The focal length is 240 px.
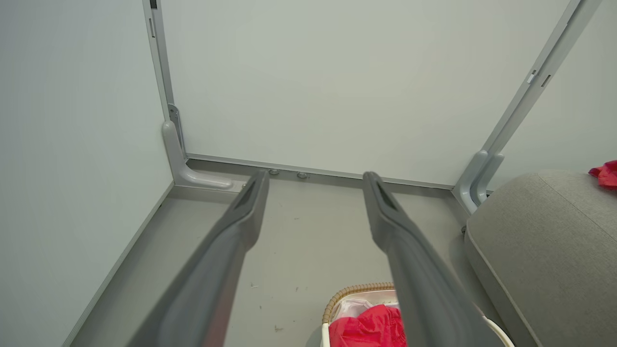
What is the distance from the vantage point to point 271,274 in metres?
0.533

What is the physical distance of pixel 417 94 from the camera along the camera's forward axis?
24.48 inches

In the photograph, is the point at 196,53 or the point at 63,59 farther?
the point at 196,53

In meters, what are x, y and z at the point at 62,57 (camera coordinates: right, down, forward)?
(-0.292, -0.130, 0.263)

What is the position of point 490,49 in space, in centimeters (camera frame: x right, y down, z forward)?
(44.9, -28.8, 55.9)

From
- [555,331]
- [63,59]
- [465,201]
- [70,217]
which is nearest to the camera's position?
[63,59]

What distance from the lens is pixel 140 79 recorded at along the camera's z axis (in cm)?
41.3

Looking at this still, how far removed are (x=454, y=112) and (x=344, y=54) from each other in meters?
0.358

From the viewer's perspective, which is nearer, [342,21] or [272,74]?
[342,21]

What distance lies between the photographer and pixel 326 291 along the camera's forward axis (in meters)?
0.523

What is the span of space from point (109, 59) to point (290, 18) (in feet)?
1.149

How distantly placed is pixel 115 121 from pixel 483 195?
101.1 centimetres

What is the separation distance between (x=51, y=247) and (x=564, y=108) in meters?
1.172

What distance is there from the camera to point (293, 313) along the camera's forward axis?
1.562 feet

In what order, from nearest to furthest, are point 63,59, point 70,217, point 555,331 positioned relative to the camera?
point 63,59 < point 70,217 < point 555,331

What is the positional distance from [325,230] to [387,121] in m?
0.353

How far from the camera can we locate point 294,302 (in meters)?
0.494

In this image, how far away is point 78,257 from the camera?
32.9cm

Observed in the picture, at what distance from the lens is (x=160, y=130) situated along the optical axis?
0.502m

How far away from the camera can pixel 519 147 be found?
725 millimetres

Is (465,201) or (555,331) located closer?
(555,331)

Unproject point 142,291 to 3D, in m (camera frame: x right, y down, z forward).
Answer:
(-0.329, 0.250, 0.457)

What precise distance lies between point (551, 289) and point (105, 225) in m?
0.769
